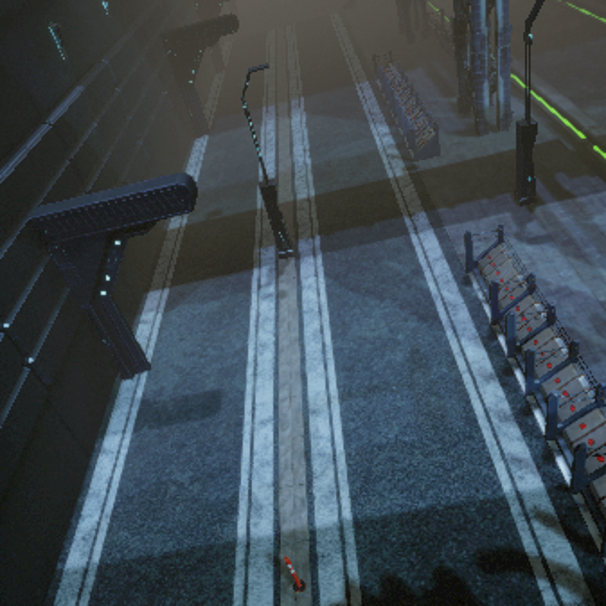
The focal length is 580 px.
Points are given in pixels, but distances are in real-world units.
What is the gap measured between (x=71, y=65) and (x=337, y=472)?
14.0 m

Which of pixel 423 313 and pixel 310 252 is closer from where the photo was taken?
pixel 423 313

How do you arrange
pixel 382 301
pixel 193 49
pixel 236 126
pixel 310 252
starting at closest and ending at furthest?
pixel 382 301, pixel 310 252, pixel 193 49, pixel 236 126

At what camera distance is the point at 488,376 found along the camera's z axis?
41.1 ft

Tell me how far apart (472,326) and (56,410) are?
9727 mm

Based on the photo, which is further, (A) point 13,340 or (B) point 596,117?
(B) point 596,117

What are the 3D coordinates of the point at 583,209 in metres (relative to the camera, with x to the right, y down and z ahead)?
(8.18, -2.69, 16.79)

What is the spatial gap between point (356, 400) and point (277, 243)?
6.94m

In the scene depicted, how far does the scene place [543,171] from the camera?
19.1 meters

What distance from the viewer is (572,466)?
9508 mm

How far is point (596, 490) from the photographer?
31.2ft

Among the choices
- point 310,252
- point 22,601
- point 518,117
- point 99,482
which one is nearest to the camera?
point 22,601

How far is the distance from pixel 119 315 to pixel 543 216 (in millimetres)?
12283

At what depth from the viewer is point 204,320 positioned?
1679 centimetres

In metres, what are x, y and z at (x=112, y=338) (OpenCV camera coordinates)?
(-4.83, 0.95, 14.69)

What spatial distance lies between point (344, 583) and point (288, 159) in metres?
18.9

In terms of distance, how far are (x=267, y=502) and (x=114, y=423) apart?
197 inches

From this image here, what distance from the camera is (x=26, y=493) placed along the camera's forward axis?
10.8 m

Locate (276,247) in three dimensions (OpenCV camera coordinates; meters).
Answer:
(-0.88, -1.81, 19.29)

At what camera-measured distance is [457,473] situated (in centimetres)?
1075

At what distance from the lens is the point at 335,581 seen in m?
9.62

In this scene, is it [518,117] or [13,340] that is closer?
[13,340]

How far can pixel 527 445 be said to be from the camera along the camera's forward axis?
35.7ft
